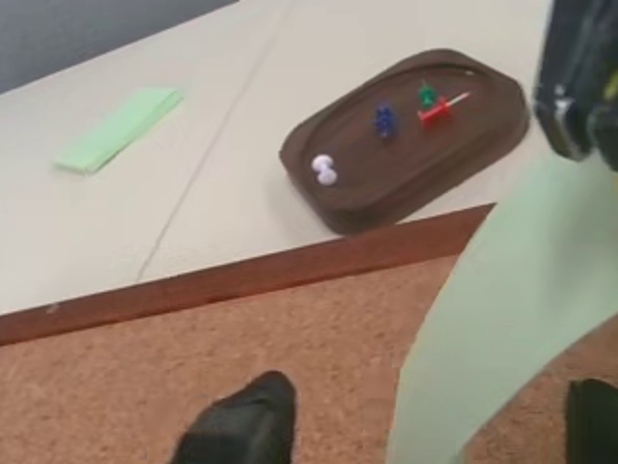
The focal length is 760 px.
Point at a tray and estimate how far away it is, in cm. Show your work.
Pixel: (412, 140)
Opposite edges: (306, 199), (505, 75)
Size in pixels = sqrt((505 - 306)**2 + (199 - 75)**2) = 234 px
Physical size ~ 9.0 cm
Distance = focal length * physical size / size in pixels = 760 * 9.0 / 234 = 29.2 cm
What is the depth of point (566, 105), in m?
0.066
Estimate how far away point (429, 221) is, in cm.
23.7
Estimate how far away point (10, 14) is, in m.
0.807
